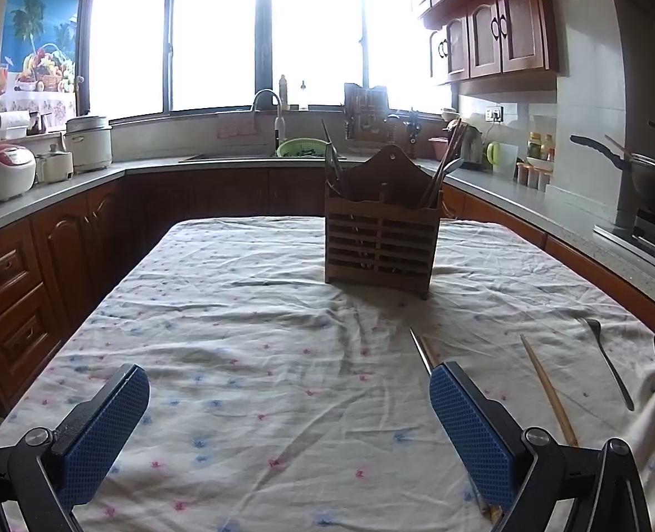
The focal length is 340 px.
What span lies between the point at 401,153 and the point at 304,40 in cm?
200.0

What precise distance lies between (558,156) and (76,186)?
1770 mm

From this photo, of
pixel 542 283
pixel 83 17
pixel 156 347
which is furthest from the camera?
pixel 83 17

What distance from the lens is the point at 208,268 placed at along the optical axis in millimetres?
492

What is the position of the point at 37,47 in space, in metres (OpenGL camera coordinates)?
(-1.671, 1.339, -1.169)

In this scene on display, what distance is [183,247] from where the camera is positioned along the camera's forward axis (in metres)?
0.57

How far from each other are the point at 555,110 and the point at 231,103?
75.07 inches

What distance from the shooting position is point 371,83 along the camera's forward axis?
206.3 centimetres

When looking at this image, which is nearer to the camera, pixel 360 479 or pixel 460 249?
pixel 360 479

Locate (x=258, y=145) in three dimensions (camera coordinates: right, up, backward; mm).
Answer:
(-399, 720, -1940)

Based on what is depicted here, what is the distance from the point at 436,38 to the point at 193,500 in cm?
227.0

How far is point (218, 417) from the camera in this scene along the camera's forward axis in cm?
23.5

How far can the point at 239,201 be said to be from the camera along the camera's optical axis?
5.061 ft

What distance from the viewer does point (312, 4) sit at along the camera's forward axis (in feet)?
5.99

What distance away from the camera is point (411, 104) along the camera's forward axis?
211.8 centimetres

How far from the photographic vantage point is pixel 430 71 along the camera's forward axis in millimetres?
1862

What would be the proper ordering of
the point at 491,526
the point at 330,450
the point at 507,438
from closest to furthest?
the point at 507,438
the point at 491,526
the point at 330,450

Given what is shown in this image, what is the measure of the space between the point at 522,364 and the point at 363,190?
1.000ft

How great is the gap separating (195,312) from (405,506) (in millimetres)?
302

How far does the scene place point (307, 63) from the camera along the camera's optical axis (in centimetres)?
198.0

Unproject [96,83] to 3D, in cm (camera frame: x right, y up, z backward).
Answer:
(-162.9, 134.2, -181.4)

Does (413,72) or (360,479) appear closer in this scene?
(360,479)

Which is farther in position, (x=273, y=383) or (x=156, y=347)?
(x=156, y=347)
